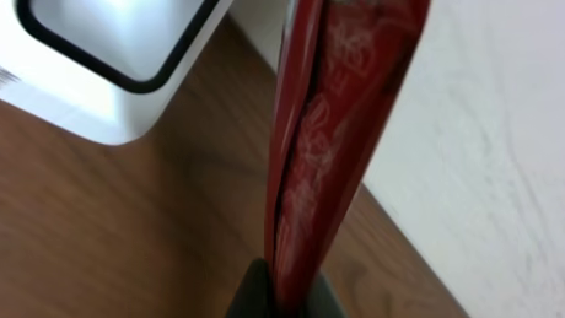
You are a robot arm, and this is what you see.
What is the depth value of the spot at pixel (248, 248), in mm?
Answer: It's about 324 mm away.
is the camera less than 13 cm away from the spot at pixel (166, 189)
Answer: nope
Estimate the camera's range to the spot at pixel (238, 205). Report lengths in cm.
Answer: 31.7 cm, roughly.
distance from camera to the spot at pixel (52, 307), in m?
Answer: It's 0.232 m away.
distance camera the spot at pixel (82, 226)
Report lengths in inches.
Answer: Approximately 9.5 in.
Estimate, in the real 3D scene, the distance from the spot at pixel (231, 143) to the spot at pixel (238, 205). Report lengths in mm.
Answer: I get 50 mm.
